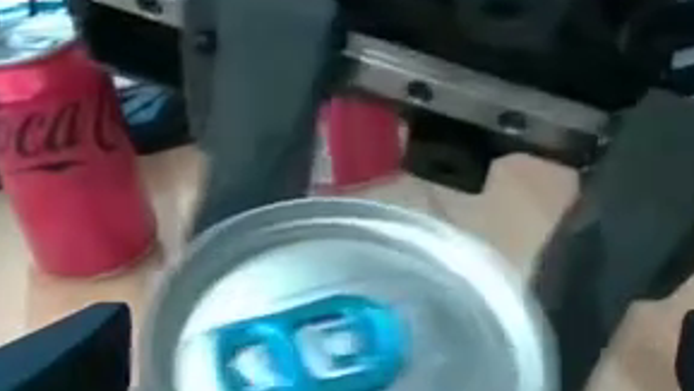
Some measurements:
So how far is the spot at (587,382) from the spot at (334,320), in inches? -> 2.0
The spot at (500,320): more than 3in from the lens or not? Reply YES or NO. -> YES
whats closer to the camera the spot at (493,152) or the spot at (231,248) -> spot at (231,248)
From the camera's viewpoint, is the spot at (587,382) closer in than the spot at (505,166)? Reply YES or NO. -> YES
